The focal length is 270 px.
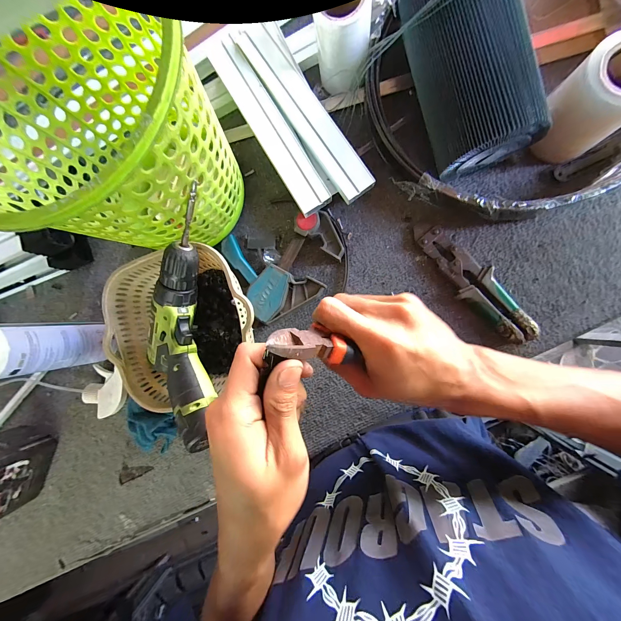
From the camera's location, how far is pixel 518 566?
170 mm

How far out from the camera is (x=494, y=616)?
0.485ft

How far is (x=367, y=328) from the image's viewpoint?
0.578 ft

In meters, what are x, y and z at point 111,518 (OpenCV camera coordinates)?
(-0.338, 0.353, 0.466)

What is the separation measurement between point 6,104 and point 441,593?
56.3 cm

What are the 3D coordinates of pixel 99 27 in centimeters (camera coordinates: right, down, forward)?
(-22.0, -29.5, 28.7)

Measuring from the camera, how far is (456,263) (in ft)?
1.219

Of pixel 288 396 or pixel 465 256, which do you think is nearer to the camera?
pixel 288 396

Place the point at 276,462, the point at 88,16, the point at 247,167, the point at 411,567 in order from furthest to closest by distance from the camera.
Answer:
the point at 247,167, the point at 88,16, the point at 411,567, the point at 276,462

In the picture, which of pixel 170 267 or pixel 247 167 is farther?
pixel 247 167

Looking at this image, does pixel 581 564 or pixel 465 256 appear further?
pixel 465 256

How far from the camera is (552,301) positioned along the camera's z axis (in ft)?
1.204

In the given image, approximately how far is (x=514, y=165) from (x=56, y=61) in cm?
57.3

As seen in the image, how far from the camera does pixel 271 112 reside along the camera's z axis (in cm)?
38.4

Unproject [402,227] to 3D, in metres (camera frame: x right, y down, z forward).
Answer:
(0.133, -0.120, 0.397)

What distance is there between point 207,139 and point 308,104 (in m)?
0.185

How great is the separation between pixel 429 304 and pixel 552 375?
0.627ft

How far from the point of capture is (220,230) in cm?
39.3

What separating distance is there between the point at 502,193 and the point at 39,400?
32.62 inches

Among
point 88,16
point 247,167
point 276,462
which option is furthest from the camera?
point 247,167

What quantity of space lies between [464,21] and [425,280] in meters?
0.289

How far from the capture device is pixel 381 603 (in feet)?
0.590

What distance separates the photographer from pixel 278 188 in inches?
16.98
